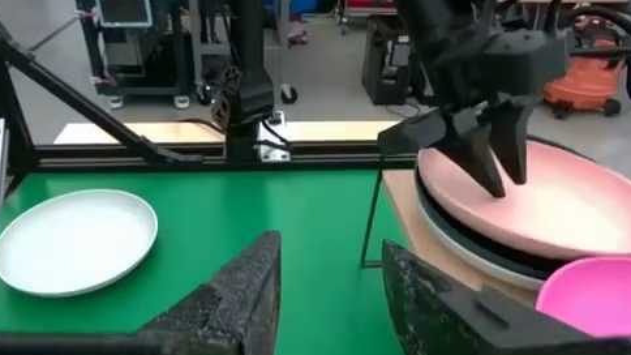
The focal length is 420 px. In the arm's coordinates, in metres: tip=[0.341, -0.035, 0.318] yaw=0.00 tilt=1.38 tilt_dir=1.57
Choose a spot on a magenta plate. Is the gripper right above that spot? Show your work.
Magenta plate: pixel (622, 295)
Going straight down, the gripper lands: below the image
Gap right in the image: about 0.208 m
Gap up in the image: about 0.105 m
Image right, in the arm's axes = (cos(yaw), sin(yaw)) = (cos(0.00), sin(0.00)) = (1.000, 0.000)
Image up, in the arm's axes = (-sin(yaw), cos(yaw)) = (0.000, 1.000)
Move = gap right * image right + gap up * image up = 0.208 * (1.000, 0.000) + 0.105 * (0.000, 1.000) = (0.208, 0.105) m
Target = tip + move = (0.341, -0.035) + (0.208, 0.105) = (0.549, 0.070) m
Distance to move = sqrt(0.208^2 + 0.105^2) = 0.233 m
Lined up (within 0.02 m)? 0.233 >= 0.02, so no
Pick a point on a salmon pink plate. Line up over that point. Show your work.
Salmon pink plate: pixel (570, 212)
Going straight down, the gripper lands: below the image
Gap right in the image: about 0.225 m
Gap up in the image: about 0.194 m
Image right, in the arm's axes = (cos(yaw), sin(yaw)) = (cos(0.00), sin(0.00)) = (1.000, 0.000)
Image up, in the arm's axes = (-sin(yaw), cos(yaw)) = (0.000, 1.000)
Move = gap right * image right + gap up * image up = 0.225 * (1.000, 0.000) + 0.194 * (0.000, 1.000) = (0.225, 0.194) m
Target = tip + move = (0.341, -0.035) + (0.225, 0.194) = (0.566, 0.159) m
Distance to move = sqrt(0.225^2 + 0.194^2) = 0.297 m
Lined up to begin with (within 0.02 m)? 0.297 >= 0.02, so no
